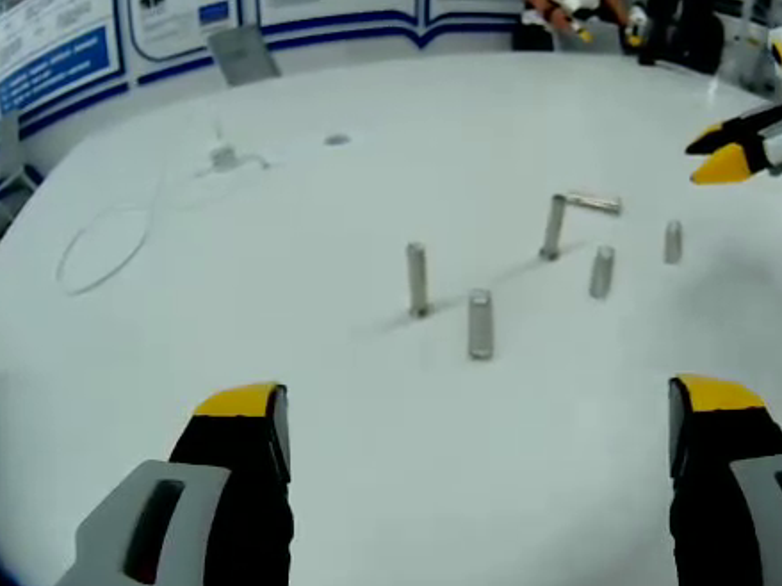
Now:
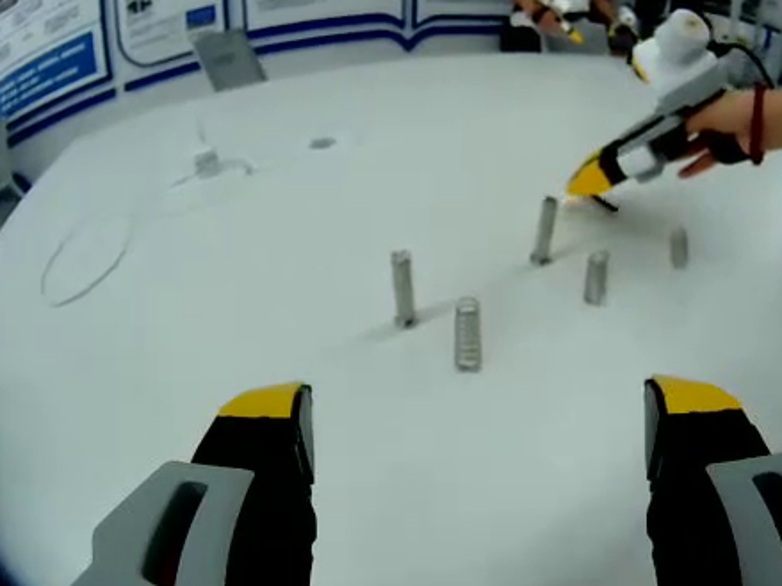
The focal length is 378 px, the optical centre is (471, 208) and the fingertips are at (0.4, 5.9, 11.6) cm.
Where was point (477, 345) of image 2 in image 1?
[490, 335]
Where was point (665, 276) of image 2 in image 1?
[670, 273]
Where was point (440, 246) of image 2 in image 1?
[452, 240]
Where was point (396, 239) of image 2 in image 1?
[408, 232]
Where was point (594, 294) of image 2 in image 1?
[599, 289]
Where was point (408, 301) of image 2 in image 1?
[422, 293]
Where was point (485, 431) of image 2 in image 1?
[495, 419]
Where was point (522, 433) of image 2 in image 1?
[532, 422]
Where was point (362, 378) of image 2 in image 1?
[375, 366]
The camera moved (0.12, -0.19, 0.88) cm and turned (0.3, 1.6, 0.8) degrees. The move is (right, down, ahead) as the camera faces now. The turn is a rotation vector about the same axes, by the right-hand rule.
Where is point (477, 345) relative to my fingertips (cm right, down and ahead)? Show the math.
In image 1: (490, 335)
Lens distortion: small
Without the rotation = (490, 335) rotated by (-0.3, -1.6, -0.8) degrees = (481, 337)
Disparity in y = 337 - 345 = -8 px, too small to triangulate
Depth: about 23.4 cm
Right of the camera: about 0.4 cm
Down from the camera: about 8.9 cm
From the fingertips = (right, down, depth) - fingertips = (0.4, 8.9, 23.4) - (0.4, 5.9, 11.6) = (0.0, 3.0, 11.8) cm
Between the fingers? no
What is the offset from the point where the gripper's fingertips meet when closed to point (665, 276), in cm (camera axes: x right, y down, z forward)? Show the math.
In image 1: (670, 273)
Lens distortion: too large to triangulate
Depth: about 29.4 cm
Right of the camera: about 16.9 cm
Down from the camera: about 6.0 cm
From the fingertips = (right, down, depth) - fingertips = (16.9, 6.0, 29.4) - (0.4, 5.9, 11.6) = (16.5, 0.1, 17.8) cm
Between the fingers? no
